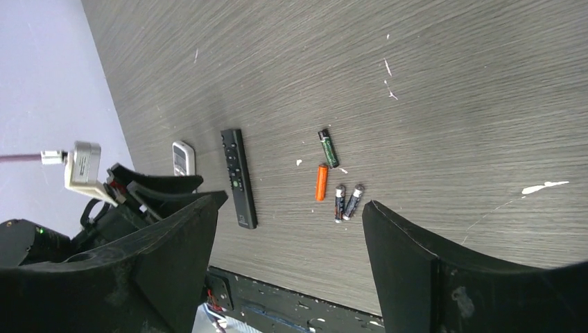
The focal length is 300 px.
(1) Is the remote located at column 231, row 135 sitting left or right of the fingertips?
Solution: left
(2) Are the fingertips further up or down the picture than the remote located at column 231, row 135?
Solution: down
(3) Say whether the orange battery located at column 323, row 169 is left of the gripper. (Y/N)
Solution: N
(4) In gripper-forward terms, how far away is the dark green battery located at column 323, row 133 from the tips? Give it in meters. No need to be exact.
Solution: 0.15
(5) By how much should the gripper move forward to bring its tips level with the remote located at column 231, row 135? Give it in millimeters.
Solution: 224
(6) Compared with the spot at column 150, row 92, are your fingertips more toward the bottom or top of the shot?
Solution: bottom
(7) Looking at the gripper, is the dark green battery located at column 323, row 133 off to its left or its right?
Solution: right
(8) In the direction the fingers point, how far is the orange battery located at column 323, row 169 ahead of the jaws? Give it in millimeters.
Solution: 130
